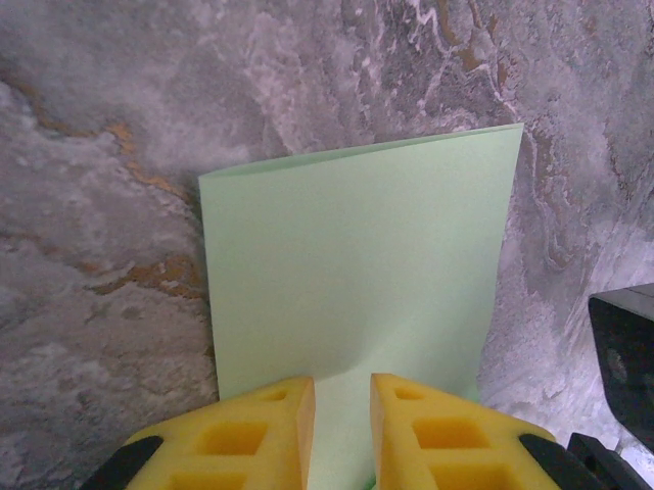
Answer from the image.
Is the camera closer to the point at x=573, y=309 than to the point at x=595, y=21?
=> No.
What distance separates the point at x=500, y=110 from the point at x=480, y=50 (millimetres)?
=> Close to 19mm.
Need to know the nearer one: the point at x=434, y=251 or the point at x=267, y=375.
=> The point at x=267, y=375 is nearer the lens.
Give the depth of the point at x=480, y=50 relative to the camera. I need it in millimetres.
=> Depth: 93mm.
